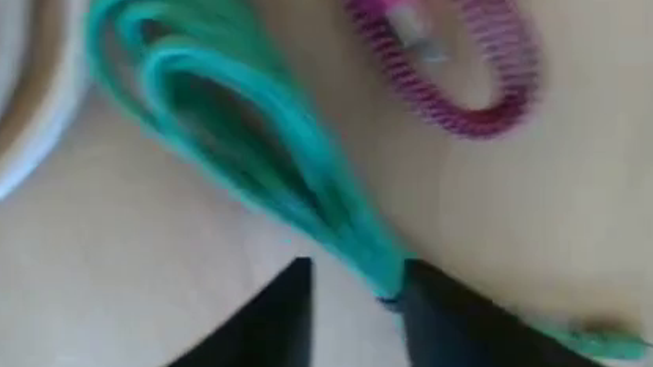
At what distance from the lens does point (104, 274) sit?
0.395 ft

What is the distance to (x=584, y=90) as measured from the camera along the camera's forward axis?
0.121 m

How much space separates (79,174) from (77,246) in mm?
18

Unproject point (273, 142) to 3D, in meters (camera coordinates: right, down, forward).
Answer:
(-0.011, -0.009, 0.108)

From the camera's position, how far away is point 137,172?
0.112 m

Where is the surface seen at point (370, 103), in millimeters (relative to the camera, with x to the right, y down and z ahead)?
(10, -18, 114)

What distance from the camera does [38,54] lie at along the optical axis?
99 mm

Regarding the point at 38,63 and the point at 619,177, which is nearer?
the point at 38,63

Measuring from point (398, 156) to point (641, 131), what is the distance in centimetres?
6.2

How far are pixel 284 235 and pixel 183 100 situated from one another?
42mm

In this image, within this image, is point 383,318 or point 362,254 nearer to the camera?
point 362,254

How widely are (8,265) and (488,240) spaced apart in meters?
0.118

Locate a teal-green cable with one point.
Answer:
[238, 117]

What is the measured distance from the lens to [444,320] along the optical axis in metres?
0.080

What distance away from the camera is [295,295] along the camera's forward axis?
8.4cm

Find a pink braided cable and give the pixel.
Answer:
(513, 51)

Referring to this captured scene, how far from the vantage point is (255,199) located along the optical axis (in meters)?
0.108

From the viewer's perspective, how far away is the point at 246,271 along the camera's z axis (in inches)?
4.98

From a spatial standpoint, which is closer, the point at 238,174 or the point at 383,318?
the point at 238,174
